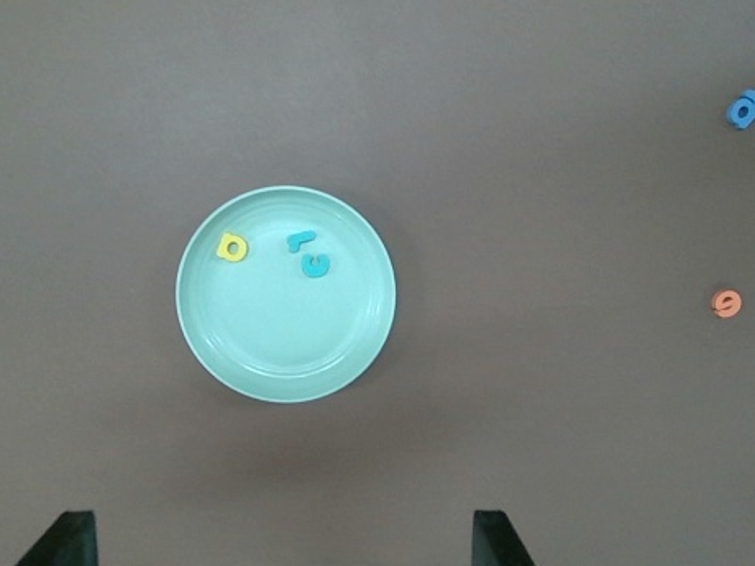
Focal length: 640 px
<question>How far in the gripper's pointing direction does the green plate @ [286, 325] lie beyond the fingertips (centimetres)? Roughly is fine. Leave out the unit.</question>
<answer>43</answer>
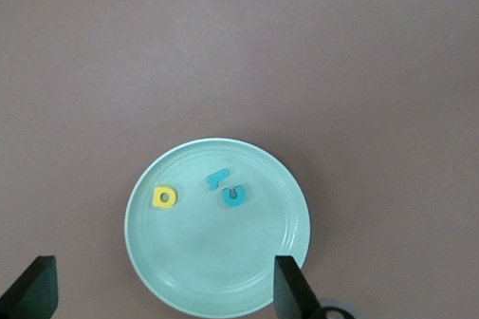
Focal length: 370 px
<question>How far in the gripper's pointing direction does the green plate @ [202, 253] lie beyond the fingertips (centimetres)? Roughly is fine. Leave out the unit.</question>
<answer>24</answer>
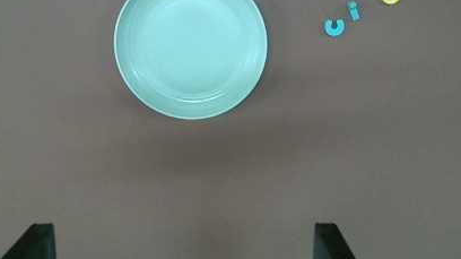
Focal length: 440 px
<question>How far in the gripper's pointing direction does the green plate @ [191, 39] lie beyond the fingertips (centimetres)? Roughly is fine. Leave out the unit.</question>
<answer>43</answer>
